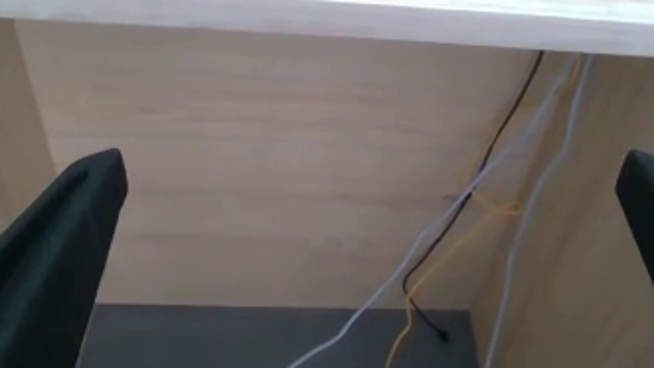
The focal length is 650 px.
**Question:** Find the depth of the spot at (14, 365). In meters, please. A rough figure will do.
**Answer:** 0.08

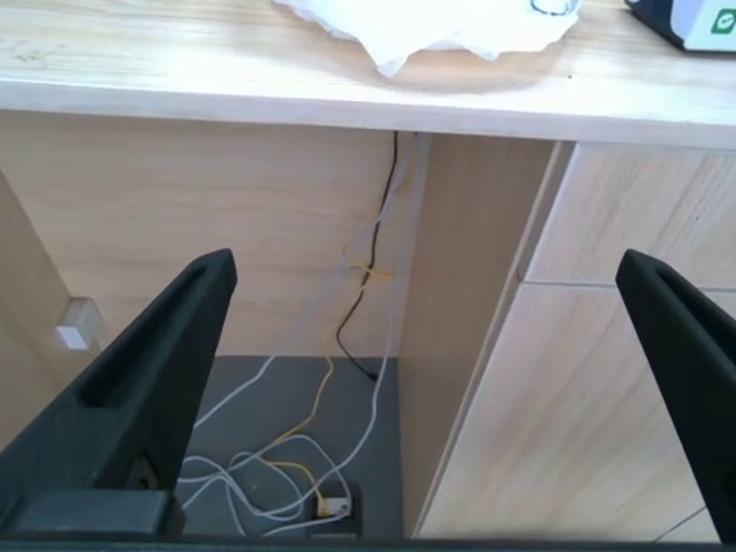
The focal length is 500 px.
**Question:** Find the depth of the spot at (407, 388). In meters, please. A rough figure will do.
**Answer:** 1.02

